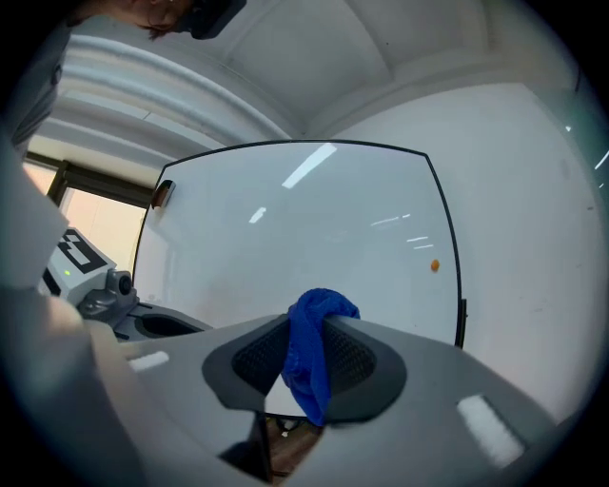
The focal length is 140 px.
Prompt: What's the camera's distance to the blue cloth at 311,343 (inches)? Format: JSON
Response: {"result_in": 4}

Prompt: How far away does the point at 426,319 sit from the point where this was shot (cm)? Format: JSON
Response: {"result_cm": 31}

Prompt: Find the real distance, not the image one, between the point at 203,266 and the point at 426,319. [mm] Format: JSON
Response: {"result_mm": 674}

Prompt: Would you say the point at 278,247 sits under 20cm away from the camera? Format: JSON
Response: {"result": false}

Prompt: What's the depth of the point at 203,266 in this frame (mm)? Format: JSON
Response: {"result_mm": 371}

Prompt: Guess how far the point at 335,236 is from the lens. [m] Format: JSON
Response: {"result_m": 0.38}

